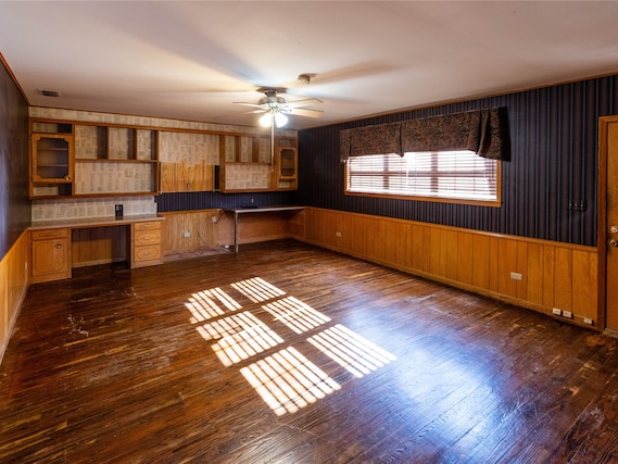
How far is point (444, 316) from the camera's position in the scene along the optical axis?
13.0 ft

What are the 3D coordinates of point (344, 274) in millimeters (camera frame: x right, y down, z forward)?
(528, 625, 5570)

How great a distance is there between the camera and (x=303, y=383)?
2.72 metres

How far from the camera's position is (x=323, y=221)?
24.5 feet

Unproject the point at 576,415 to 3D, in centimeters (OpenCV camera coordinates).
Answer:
(165, 113, 233)

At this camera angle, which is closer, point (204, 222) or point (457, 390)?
point (457, 390)

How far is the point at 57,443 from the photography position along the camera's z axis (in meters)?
2.07

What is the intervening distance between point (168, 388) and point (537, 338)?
10.4ft

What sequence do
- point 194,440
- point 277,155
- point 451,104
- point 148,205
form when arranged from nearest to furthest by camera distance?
point 194,440 → point 451,104 → point 148,205 → point 277,155

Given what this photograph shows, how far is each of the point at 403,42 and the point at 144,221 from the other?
4567 millimetres

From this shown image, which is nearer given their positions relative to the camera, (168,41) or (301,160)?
(168,41)

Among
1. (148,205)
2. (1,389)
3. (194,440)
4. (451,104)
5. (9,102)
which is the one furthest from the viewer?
(148,205)

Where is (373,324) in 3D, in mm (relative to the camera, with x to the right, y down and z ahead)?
(633, 913, 3733)

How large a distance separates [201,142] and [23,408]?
17.4ft

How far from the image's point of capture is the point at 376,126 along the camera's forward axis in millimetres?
6042

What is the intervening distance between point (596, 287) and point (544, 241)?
25.1 inches

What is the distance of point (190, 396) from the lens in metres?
2.54

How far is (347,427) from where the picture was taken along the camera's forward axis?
7.32ft

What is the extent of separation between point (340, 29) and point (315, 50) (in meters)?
0.45

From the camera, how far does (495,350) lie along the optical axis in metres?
3.20

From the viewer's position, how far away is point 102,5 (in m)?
2.20

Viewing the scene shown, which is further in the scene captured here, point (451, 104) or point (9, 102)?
point (451, 104)

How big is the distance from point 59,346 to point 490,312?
419cm
